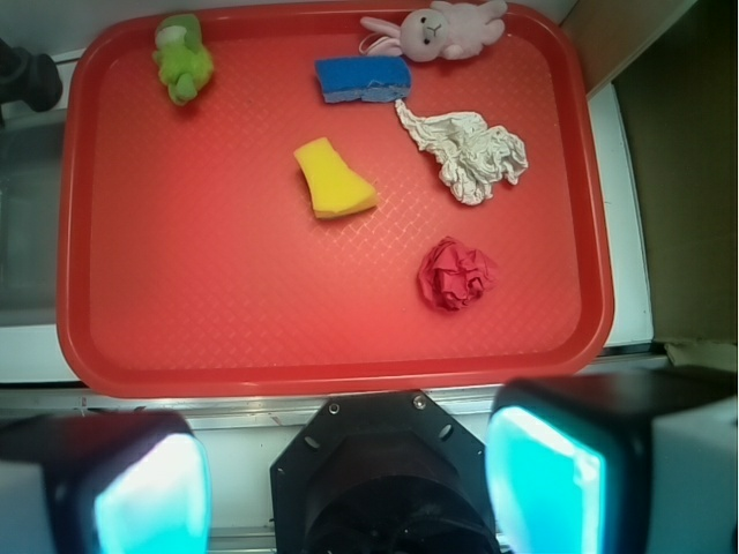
* **viewer distance to pixel (540, 331):** 0.277 metres
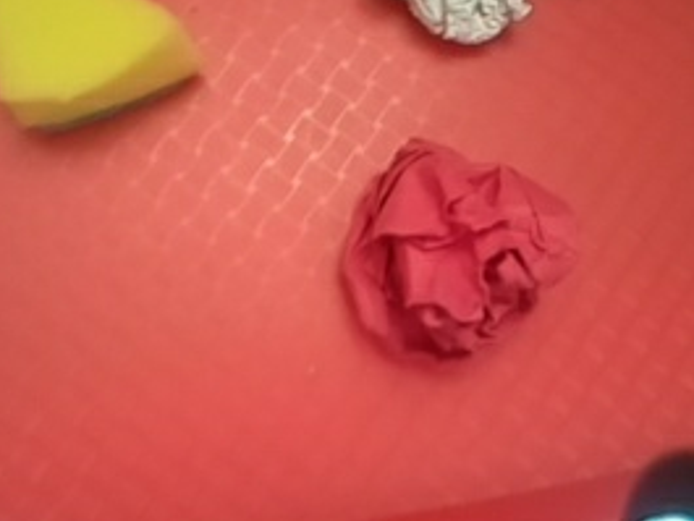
* **viewer distance to pixel (286, 103):** 0.217 metres
